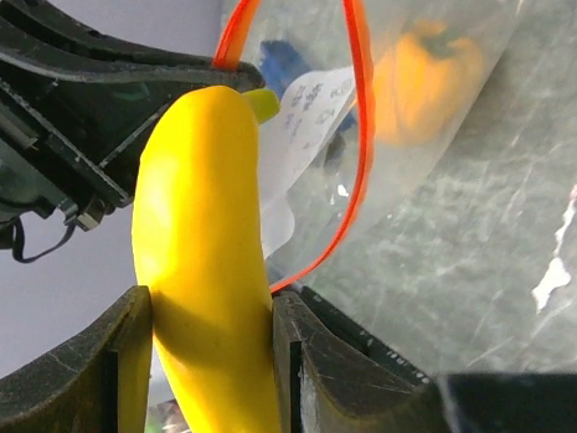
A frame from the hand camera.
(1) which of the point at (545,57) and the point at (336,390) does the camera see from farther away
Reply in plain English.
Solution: Measured from the camera, the farther of the point at (545,57) and the point at (336,390) is the point at (545,57).
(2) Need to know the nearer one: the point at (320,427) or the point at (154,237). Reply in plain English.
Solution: Out of the point at (320,427) and the point at (154,237), closest to the camera is the point at (320,427).
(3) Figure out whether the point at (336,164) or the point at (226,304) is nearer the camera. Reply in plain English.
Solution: In the comparison between the point at (226,304) and the point at (336,164), the closer to the camera is the point at (226,304).
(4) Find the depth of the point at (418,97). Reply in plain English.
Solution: The estimated depth of the point at (418,97) from the camera is 396 millimeters.
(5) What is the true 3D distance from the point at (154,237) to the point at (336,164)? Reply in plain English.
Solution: The point at (154,237) and the point at (336,164) are 413 millimeters apart.
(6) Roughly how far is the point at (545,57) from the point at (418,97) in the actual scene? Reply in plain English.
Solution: The real-world distance between the point at (545,57) and the point at (418,97) is approximately 81 millimeters.
